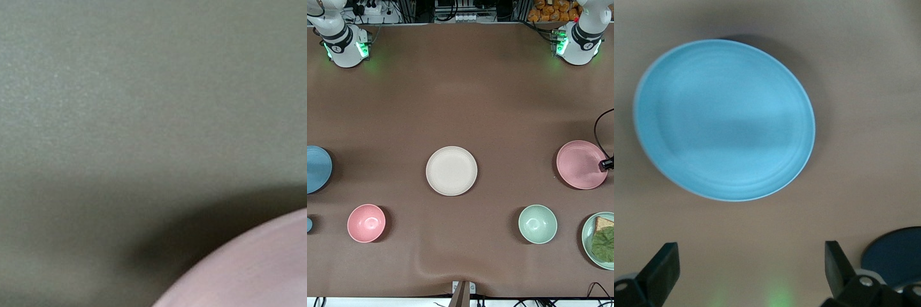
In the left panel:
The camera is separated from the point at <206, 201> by 16.5 centimetres.
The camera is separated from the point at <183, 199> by 16.5 centimetres.
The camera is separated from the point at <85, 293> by 16.2 centimetres.
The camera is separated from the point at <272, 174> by 16.7 centimetres.
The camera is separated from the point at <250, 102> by 16.6 centimetres.
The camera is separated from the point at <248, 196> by 16.6 centimetres.
